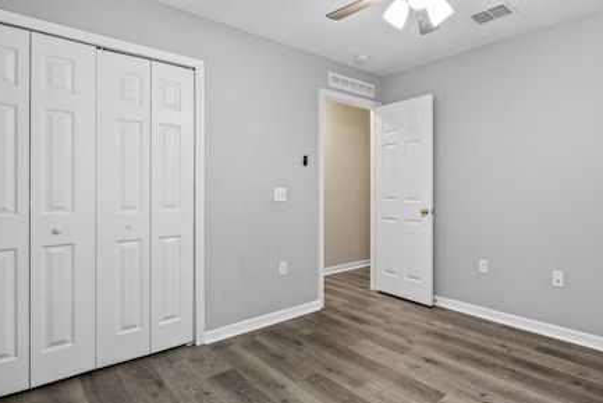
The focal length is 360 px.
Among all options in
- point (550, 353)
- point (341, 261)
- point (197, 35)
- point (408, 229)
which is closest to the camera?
point (550, 353)

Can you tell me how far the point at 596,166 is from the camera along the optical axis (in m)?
2.44

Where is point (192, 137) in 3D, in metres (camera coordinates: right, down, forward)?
(-0.80, -0.50, 2.96)

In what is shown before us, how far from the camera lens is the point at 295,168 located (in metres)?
3.53

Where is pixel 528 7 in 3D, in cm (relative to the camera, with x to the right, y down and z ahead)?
(170, -144, 241)

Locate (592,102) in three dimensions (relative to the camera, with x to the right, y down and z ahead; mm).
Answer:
(2248, -762, 2447)

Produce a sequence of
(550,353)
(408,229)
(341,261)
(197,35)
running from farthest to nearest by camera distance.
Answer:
(341,261) > (408,229) > (197,35) > (550,353)

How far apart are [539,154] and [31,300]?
12.2 ft

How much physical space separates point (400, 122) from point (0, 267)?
11.1ft

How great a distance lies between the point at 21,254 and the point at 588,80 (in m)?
4.01

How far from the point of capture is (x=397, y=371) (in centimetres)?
239

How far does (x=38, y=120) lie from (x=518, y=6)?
10.8ft

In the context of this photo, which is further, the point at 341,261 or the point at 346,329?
the point at 341,261

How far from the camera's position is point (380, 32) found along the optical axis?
301 centimetres

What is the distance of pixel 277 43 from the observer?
11.0 feet

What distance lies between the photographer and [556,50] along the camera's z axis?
263cm

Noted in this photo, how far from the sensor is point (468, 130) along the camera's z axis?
10.9 ft

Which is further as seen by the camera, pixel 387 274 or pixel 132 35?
pixel 387 274

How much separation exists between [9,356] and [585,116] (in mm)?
4138

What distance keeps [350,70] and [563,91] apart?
2.09 m

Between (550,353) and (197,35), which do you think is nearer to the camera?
(550,353)

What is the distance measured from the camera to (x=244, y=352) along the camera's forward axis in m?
2.87

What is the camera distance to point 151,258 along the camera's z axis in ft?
9.36
